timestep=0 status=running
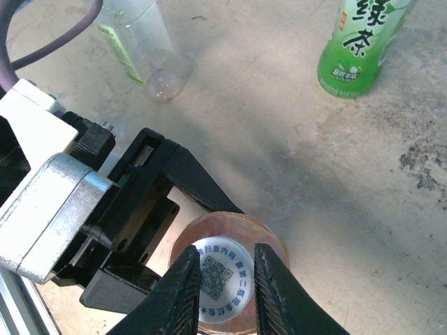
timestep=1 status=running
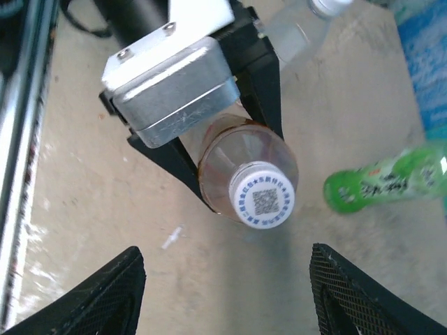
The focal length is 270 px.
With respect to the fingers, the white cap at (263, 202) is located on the right.
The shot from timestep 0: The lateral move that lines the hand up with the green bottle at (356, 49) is 11.9 cm right.
